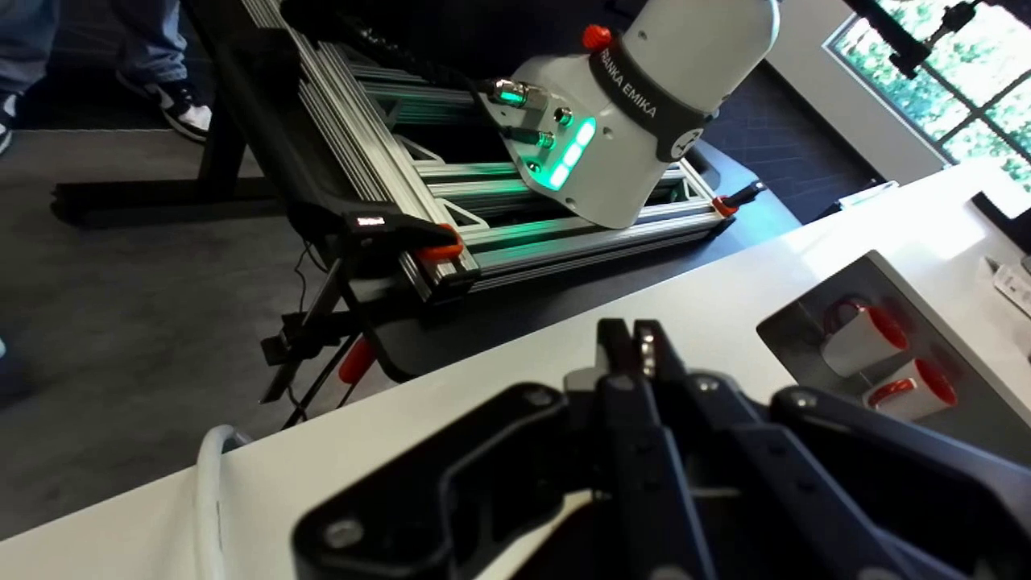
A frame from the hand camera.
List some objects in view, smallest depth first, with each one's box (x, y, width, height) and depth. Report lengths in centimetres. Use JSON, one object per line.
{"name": "aluminum profile frame", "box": [242, 0, 483, 301], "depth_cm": 50.3}
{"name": "gray tray", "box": [757, 252, 274, 214], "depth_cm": 67.0}
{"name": "white and red mug", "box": [863, 358, 95, 62], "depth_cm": 90.5}
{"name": "white and red mug", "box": [821, 304, 88, 73], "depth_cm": 95.8}
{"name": "black and white sneaker", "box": [0, 93, 19, 61], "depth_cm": 120.0}
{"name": "black and white sneaker", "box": [116, 72, 95, 71], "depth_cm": 142.5}

